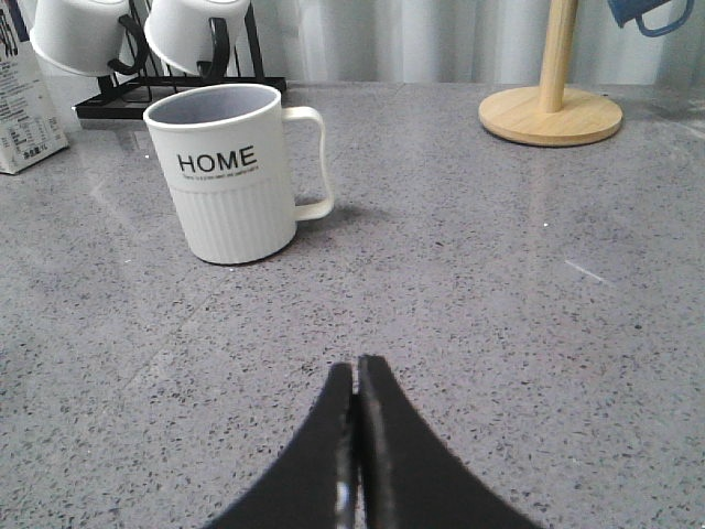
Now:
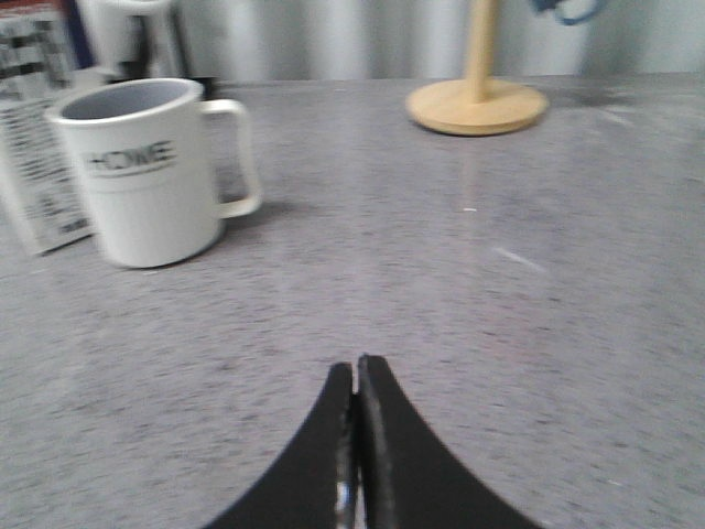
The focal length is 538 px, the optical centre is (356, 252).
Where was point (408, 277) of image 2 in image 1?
[481, 291]
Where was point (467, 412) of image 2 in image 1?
[545, 434]
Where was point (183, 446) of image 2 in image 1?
[269, 442]
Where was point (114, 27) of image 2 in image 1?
[194, 28]
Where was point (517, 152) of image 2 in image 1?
[593, 166]
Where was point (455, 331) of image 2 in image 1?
[531, 350]
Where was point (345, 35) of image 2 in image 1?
[416, 37]
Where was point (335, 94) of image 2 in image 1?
[404, 96]
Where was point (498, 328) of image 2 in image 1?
[575, 351]
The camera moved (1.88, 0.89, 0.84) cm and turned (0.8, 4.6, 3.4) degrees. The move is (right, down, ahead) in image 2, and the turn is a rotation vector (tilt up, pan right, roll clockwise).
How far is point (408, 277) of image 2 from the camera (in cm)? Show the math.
Match in image 1: (481, 291)
Lens distortion: small
Without the rotation = (481, 291) rotated by (-0.8, -4.6, -3.4) degrees = (439, 292)
Shift in x = 439 − 408 = 31 px
Pixels from centre = 439 − 356 = 83 px
Depth = (focal length × move right − pixels from centre × move ahead) ÷ shift = (538 × 1.88 − 83 × 0.84) ÷ 31 = (1011.44 − 69.72) ÷ 31 = 941.72 ÷ 31 = 30.4 cm
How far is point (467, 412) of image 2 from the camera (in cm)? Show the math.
Match in image 1: (545, 434)
Lens distortion: small
Without the rotation = (545, 434) rotated by (-0.8, -4.6, -3.4) degrees = (509, 428)
Shift in x = 509 − 467 = 42 px
Pixels from centre = 509 − 356 = 153 px
Depth = (focal length × move right − pixels from centre × move ahead) ÷ shift = (538 × 1.88 − 153 × 0.84) ÷ 42 = (1011.44 − 128.52) ÷ 42 = 882.92 ÷ 42 = 21.0 cm
